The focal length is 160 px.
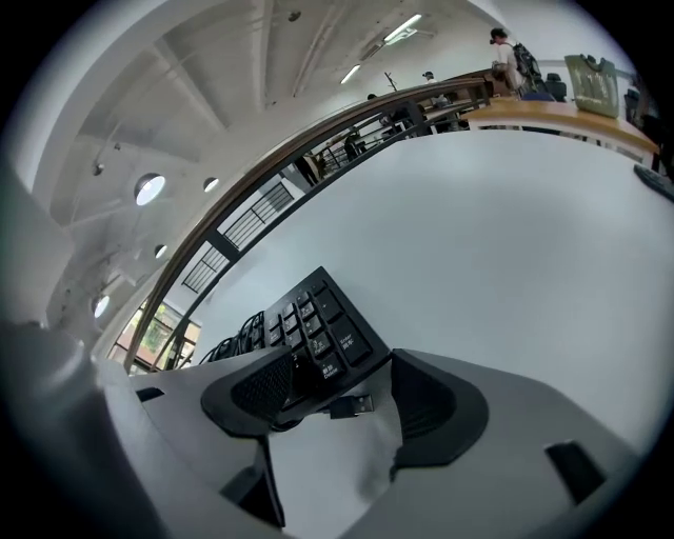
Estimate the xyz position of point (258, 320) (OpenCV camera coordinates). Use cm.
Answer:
(-9.2, 5.7, 16.7)

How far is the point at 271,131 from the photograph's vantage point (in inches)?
140.43

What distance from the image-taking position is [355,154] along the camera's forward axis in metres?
3.449

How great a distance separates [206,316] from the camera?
38.9 cm

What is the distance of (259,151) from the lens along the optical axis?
148.75 inches

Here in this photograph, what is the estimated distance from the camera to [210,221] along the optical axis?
535 mm

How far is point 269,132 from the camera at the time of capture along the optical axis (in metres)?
3.560

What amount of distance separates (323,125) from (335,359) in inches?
31.68

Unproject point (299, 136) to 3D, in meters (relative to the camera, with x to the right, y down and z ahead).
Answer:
(-0.160, -0.548, 0.527)

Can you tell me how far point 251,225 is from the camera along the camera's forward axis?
16.424 ft

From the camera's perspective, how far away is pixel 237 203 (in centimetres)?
56.2

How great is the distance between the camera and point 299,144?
21.24 inches

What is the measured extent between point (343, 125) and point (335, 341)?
2.719ft

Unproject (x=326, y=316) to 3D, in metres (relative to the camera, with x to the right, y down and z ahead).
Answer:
(-0.010, 0.037, 0.126)
